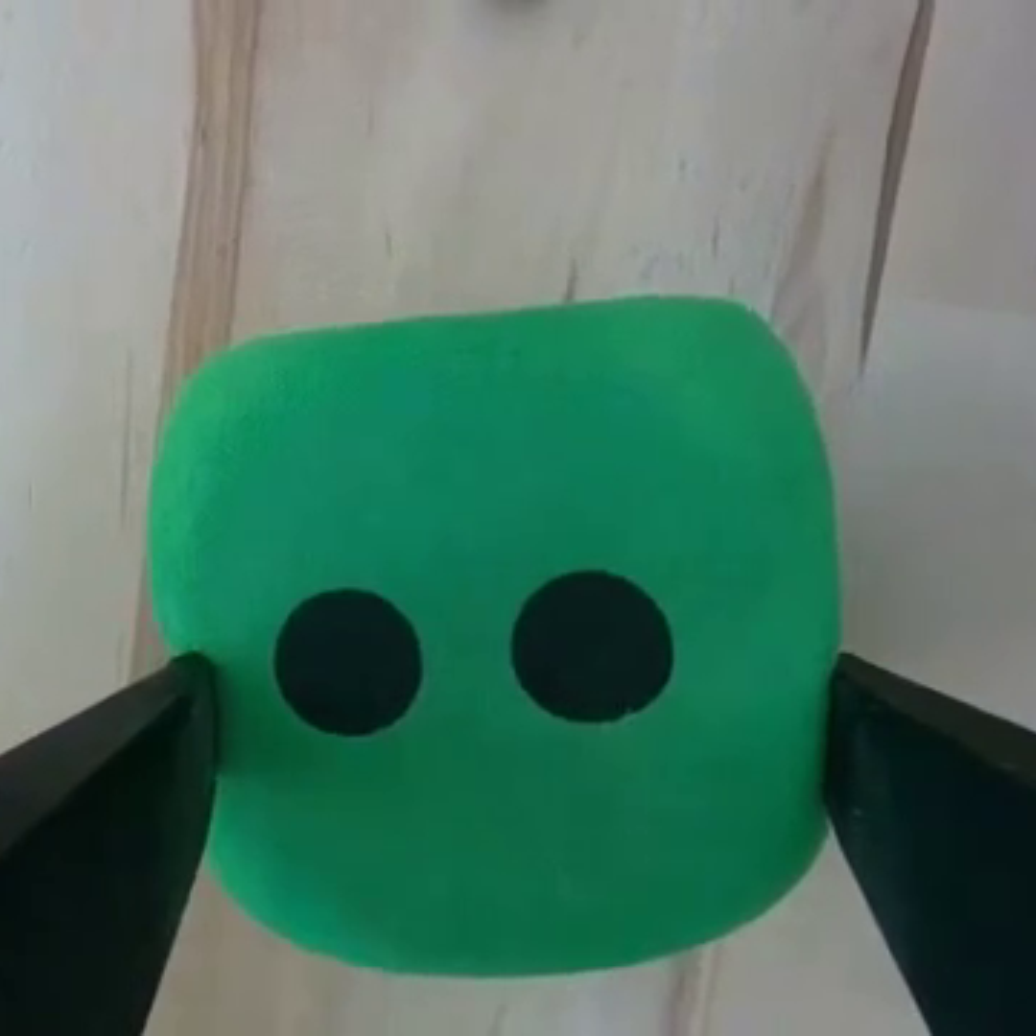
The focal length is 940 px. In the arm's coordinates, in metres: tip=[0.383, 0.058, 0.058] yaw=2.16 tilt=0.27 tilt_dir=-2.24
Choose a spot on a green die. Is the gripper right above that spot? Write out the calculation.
Green die: at (496, 559)
Where the gripper would land: (523, 688)
Error right in the picture ≈ -0.002 m
Error up in the picture ≈ 0.016 m
Picture right, in the arm's axes = (cos(yaw), sin(yaw)) = (cos(2.16), sin(2.16)) = (-0.556, 0.831)
Picture up, in the arm's axes = (-sin(yaw), cos(yaw)) = (-0.831, -0.556)
Move = error right * picture right + error up * picture up = -0.002 * (-0.556, 0.831) + 0.016 * (-0.831, -0.556) = (-0.012, -0.011) m
Target = tip + move = (0.383, 0.058) + (-0.012, -0.011) = (0.371, 0.047) m
Distance to move = sqrt((-0.012)^2 + (-0.011)^2) = 0.016 m
Lined up (within 0.02 m)? 0.016 < 0.02, so yes
